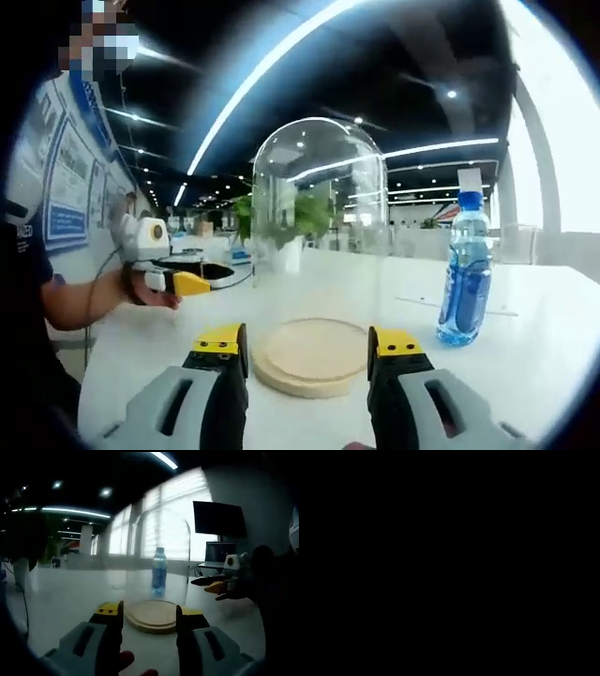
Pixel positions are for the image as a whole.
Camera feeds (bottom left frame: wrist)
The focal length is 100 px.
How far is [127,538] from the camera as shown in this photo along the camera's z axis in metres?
2.849

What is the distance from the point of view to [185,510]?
1.501m

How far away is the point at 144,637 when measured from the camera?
15.7cm

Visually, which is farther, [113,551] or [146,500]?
[113,551]

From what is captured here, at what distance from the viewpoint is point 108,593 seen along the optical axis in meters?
0.384

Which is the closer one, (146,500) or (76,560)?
(76,560)

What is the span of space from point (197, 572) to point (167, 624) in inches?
40.18

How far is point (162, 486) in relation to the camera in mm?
1920

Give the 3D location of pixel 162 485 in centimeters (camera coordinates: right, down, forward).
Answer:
(24.9, -191.3, 193.4)

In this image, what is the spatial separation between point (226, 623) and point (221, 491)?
1685 millimetres

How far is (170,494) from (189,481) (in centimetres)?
51.9

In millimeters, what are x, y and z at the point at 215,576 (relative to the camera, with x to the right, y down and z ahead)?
(211, 52, 282)

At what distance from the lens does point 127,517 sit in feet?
9.952

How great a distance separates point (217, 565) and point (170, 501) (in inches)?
65.06

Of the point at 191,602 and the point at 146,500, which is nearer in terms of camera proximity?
the point at 191,602

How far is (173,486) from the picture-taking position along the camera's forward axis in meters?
1.677

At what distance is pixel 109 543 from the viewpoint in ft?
13.118
